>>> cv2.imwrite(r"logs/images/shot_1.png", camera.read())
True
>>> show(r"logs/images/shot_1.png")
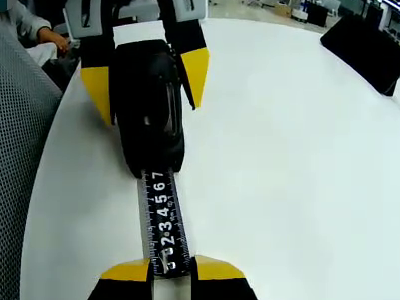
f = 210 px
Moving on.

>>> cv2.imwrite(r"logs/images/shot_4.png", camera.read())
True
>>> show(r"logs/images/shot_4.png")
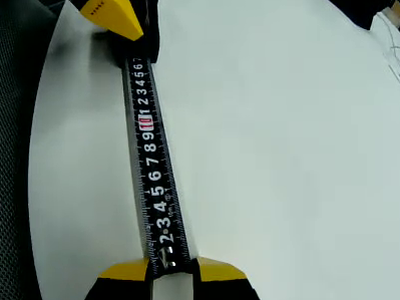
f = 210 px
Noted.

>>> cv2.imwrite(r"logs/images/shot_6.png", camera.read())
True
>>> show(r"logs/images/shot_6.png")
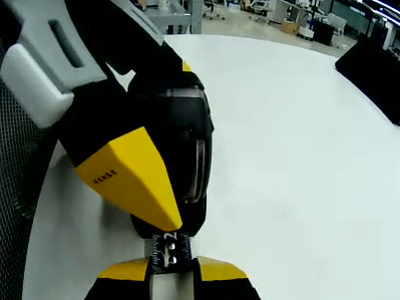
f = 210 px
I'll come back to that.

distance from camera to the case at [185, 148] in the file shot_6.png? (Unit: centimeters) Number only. 9.9
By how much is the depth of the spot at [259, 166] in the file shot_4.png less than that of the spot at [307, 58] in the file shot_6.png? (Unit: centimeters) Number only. 28.8
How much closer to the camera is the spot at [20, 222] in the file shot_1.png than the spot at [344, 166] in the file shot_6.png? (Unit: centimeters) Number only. 7.2
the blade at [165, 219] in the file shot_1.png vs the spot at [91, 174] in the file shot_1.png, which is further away spot at [91, 174] in the file shot_1.png
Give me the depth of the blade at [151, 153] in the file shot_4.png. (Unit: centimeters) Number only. 13.6
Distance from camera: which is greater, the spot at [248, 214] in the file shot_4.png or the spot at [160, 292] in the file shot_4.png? spot at [248, 214] in the file shot_4.png
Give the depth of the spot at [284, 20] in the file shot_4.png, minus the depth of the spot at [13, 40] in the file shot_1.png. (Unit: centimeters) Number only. 11.1
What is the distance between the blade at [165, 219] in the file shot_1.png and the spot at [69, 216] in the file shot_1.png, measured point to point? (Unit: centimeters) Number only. 7.4
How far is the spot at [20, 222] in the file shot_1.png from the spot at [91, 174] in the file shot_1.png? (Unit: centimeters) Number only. 8.5
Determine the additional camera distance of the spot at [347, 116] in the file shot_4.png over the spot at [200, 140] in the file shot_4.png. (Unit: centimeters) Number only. 3.6
